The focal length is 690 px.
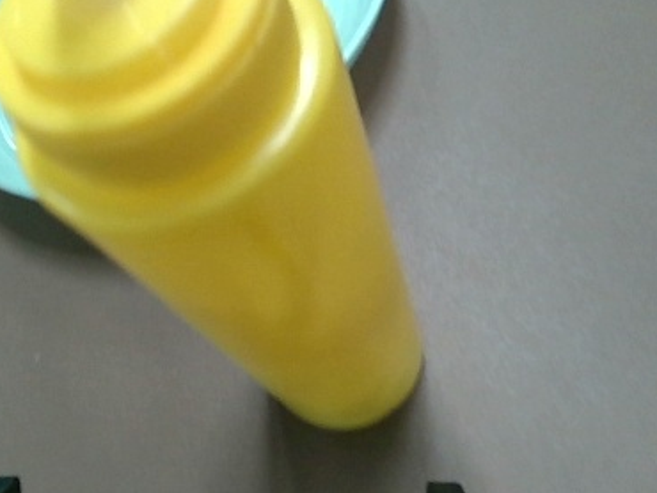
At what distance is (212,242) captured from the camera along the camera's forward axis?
88mm

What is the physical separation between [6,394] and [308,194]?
0.613 feet

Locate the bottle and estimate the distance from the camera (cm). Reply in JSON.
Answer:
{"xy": [221, 192], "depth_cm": 8.1}

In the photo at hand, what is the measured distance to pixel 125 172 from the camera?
7.7 cm

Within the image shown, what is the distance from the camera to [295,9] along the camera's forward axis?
0.282 ft

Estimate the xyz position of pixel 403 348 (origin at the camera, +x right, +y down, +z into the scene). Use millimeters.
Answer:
(18, 25, 173)

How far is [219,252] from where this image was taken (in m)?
0.090

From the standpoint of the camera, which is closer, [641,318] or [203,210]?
[203,210]

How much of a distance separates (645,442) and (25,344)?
199 millimetres

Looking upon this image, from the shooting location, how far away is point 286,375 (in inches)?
5.63

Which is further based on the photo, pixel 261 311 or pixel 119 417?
pixel 119 417

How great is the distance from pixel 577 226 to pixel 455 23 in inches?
3.69

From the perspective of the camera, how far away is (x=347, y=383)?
15.7cm

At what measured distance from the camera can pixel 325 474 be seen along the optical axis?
19.8cm

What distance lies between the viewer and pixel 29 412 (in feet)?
0.741

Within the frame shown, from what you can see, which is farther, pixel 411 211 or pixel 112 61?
pixel 411 211

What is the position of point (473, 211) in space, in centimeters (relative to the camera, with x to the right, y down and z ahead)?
(4.6, -1.1, 22.6)

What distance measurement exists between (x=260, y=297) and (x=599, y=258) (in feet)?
0.461
